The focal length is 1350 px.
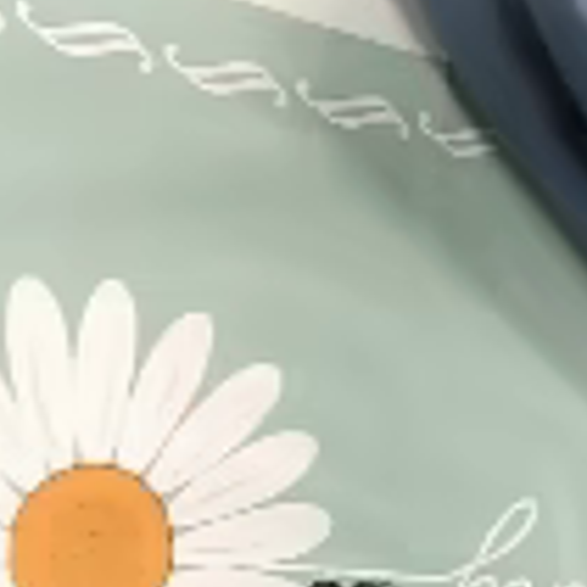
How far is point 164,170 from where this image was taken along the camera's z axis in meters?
0.32

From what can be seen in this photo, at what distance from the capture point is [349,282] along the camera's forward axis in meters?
0.34

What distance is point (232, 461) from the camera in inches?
12.44

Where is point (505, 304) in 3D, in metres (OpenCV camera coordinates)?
(0.056, 0.003, 0.356)

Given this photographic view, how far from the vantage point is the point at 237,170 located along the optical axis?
1.066 feet

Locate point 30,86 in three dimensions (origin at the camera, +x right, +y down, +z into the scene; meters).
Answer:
(-0.057, -0.045, 0.304)

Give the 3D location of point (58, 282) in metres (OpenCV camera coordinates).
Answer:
(-0.052, -0.002, 0.302)

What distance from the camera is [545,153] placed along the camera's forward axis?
14.33 inches

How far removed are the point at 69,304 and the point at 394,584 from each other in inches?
4.20

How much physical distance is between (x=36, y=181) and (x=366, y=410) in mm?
97

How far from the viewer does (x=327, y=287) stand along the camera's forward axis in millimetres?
332

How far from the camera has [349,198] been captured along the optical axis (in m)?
0.34

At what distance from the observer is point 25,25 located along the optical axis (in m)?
0.30

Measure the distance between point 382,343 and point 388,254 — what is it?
0.075 feet

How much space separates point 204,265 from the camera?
318mm

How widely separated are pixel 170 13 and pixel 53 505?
0.12 m

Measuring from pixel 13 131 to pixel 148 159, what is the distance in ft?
0.10

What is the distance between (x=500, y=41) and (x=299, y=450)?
122 mm
